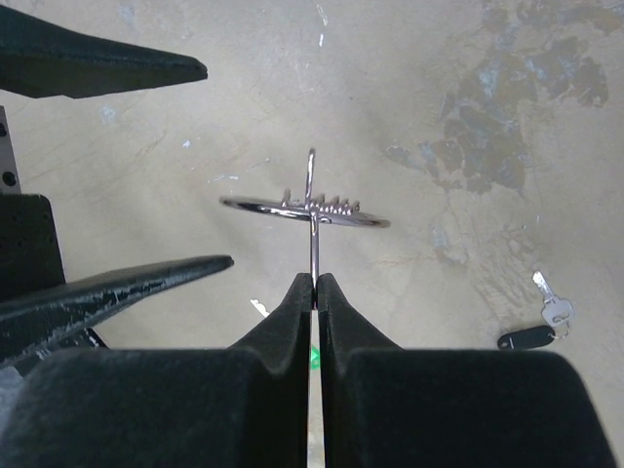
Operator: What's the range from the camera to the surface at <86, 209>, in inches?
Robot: Approx. 15 in
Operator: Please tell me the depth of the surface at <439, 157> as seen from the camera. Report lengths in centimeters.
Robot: Approx. 32 cm
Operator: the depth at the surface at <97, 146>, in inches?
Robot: Approx. 15 in
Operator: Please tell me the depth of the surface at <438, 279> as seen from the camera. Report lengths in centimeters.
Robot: Approx. 34 cm
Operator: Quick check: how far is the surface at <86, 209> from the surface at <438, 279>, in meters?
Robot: Approx. 0.35 m
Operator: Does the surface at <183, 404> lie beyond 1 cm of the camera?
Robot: Yes
